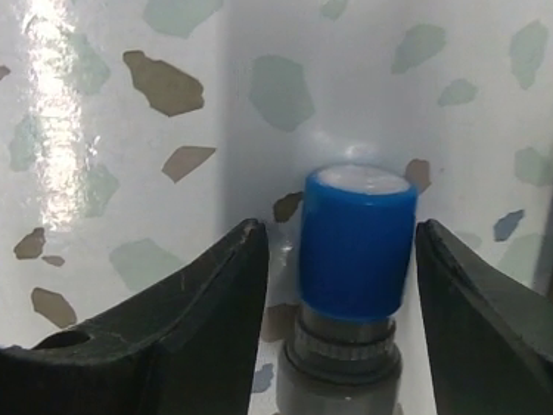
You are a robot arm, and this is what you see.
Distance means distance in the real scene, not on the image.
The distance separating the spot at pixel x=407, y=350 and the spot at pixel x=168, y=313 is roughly 11 centimetres.
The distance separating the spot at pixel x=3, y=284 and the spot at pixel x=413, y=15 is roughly 12 centimetres.
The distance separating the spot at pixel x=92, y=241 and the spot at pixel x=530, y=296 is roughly 11 centimetres.
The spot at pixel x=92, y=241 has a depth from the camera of 16 centimetres.
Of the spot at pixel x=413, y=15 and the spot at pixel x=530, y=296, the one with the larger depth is the spot at pixel x=413, y=15.
